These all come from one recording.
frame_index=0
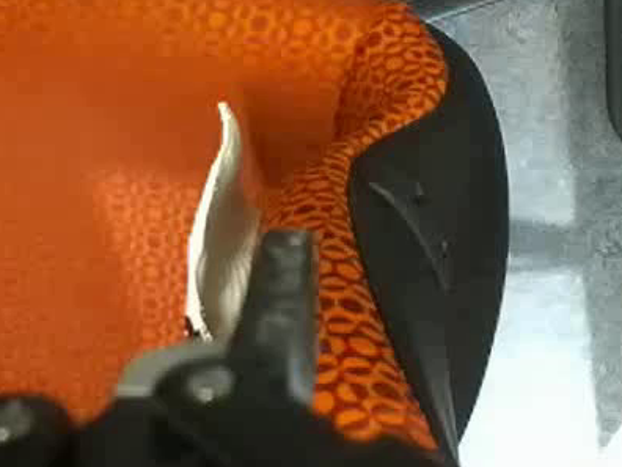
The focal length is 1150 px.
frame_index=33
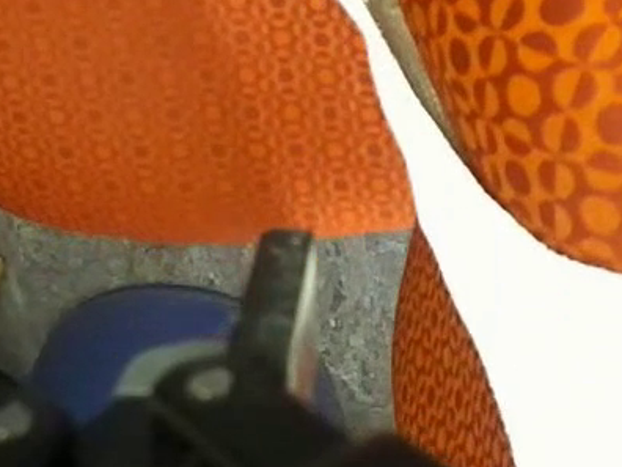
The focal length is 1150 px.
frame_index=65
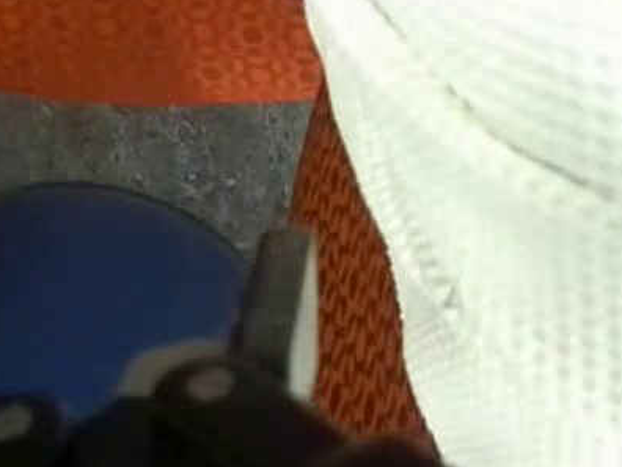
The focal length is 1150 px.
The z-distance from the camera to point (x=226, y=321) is 1.491 metres.
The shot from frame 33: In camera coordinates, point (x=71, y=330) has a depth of 1.771 metres.
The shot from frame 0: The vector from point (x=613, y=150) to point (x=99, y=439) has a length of 1.331 metres.
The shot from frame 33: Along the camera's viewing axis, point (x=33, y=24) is 0.859 metres out.
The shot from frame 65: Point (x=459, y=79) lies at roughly 0.189 metres from the camera.
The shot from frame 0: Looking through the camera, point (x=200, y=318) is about 0.651 metres away.
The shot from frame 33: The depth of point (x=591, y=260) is 0.342 metres.
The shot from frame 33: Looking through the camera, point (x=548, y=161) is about 0.334 metres away.
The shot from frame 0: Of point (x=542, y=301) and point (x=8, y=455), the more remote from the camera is point (x=542, y=301).
